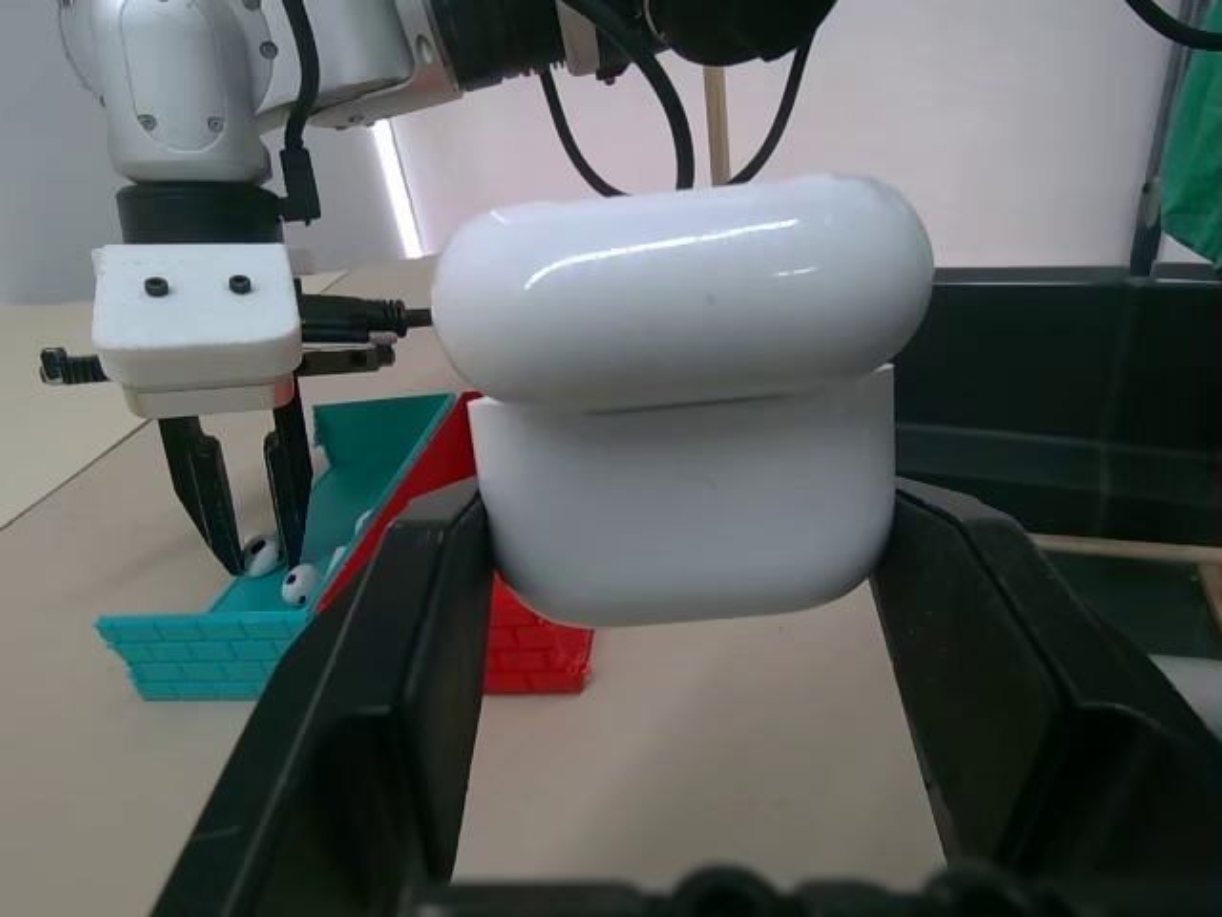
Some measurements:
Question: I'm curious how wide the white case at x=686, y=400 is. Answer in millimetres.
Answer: 47 millimetres

